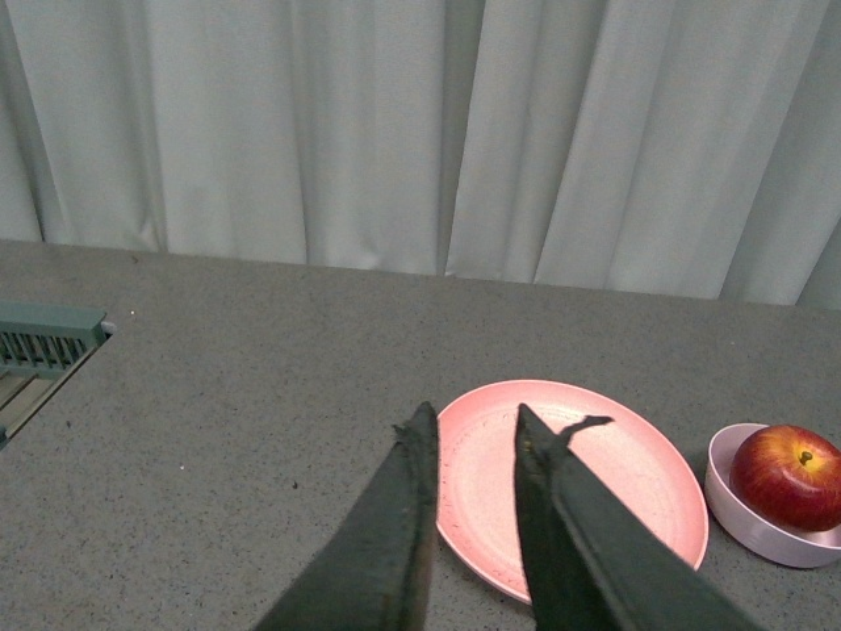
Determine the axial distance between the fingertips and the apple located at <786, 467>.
Around 0.205 meters to go.
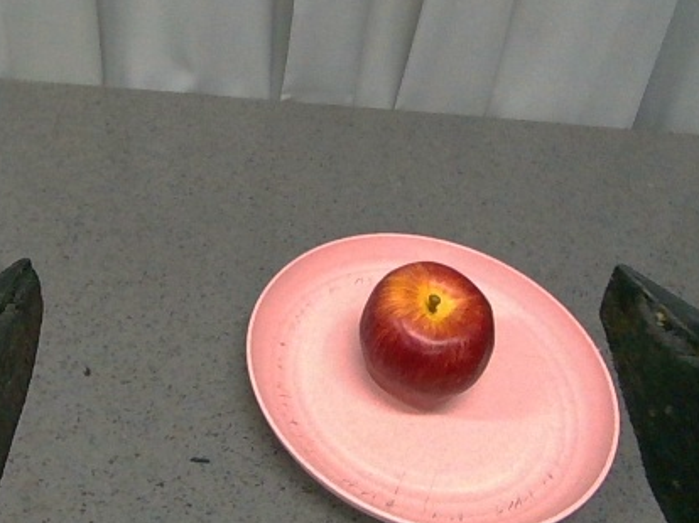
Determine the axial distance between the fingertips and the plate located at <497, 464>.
Around 0.166 meters to go.
